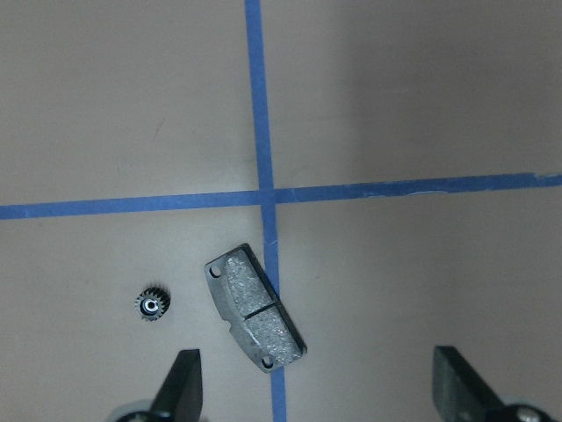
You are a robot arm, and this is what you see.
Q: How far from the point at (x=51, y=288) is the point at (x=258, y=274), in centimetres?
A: 15.3 centimeters
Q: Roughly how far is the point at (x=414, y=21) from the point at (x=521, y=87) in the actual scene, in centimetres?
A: 8.1 centimeters
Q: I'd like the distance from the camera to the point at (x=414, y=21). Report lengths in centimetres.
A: 25.9 centimeters
